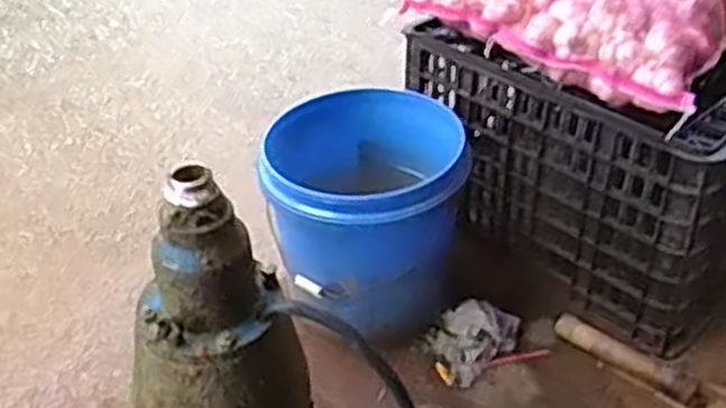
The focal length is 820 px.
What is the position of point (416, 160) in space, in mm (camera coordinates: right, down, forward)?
(81, -66, 1250)

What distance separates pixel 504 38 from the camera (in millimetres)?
1078

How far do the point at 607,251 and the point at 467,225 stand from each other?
242 millimetres

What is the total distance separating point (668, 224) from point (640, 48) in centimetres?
21.6

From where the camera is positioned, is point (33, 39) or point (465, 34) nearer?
point (465, 34)

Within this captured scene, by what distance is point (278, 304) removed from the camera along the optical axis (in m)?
0.50

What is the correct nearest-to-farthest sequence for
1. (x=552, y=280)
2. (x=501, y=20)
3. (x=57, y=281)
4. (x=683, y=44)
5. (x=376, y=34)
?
(x=683, y=44), (x=501, y=20), (x=552, y=280), (x=57, y=281), (x=376, y=34)

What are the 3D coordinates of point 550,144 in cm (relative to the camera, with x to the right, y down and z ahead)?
(24.6, -8.0, 109.3)

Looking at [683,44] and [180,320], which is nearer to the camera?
[180,320]

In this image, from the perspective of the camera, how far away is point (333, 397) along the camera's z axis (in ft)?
3.57

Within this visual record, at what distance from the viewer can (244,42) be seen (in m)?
2.38

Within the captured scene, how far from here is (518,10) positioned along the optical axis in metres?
1.08

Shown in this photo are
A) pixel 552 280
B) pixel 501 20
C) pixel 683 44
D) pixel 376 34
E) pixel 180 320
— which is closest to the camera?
pixel 180 320

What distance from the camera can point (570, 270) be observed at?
3.837ft

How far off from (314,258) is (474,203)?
320 millimetres

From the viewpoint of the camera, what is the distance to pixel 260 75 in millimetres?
2200

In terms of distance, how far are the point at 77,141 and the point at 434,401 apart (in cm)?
123.0

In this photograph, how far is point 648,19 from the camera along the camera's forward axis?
99.5 centimetres

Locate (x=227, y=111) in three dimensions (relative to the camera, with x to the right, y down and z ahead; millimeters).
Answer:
(-343, -234, 2041)

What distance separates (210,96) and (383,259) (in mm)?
1212

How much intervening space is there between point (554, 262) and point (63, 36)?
1791 millimetres

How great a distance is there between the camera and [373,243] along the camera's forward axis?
1.01 m

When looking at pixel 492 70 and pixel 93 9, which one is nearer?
pixel 492 70
